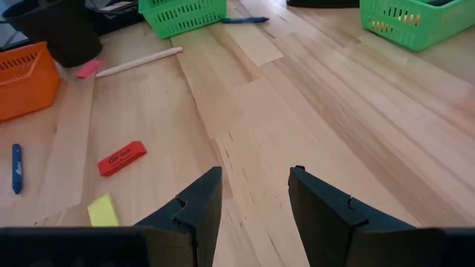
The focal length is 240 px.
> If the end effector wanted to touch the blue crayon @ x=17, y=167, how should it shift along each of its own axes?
Move the gripper 10.3 in left, 3.0 in down and 5.8 in forward.
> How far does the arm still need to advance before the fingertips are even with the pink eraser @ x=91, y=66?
About 13.2 in.
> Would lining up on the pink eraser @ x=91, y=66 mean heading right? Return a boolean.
false
